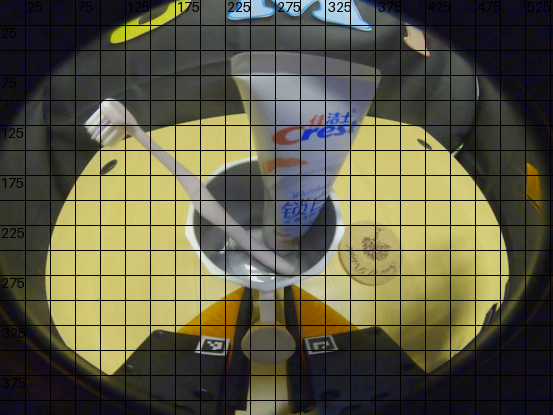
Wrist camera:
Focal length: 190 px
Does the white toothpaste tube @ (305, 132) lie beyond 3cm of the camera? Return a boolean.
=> true
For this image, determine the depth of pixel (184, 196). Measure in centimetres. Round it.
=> around 25cm
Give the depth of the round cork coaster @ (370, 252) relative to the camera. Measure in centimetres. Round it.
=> around 20cm
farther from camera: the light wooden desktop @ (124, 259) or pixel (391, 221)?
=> pixel (391, 221)
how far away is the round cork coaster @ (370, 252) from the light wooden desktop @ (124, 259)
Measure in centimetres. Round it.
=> around 33cm
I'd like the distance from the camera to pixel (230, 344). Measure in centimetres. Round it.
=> around 6cm
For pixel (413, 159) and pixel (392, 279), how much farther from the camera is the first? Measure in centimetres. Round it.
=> around 16cm
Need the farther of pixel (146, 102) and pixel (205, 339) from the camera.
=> pixel (146, 102)
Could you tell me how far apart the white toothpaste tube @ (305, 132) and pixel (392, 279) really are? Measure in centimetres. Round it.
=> around 23cm
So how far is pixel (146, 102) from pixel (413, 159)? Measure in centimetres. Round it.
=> around 71cm
